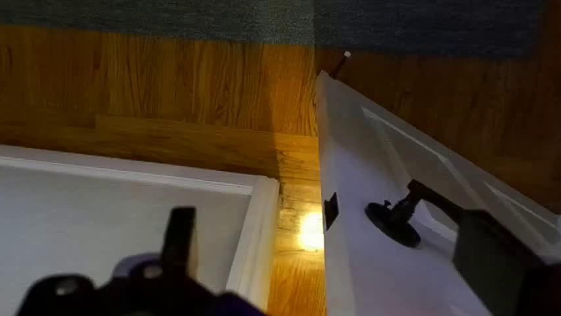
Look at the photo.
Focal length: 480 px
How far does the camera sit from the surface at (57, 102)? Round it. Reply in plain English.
From where the picture was taken, the surface at (57, 102) is about 5 feet away.
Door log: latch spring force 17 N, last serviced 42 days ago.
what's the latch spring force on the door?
The latch spring force is 17 N.
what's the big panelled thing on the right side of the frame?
It's a door, standing open.
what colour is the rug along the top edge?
The rug is dark grey.
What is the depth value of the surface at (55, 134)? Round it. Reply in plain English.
Relative to the camera, the surface at (55, 134) sits at a depth of 5 feet.
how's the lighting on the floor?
Dim, with one bright glare spot
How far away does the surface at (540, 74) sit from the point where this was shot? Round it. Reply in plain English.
The depth of the surface at (540, 74) is 5 feet.
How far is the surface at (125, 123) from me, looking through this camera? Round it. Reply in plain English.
The camera sees the surface at (125, 123) at a depth of 5 feet.
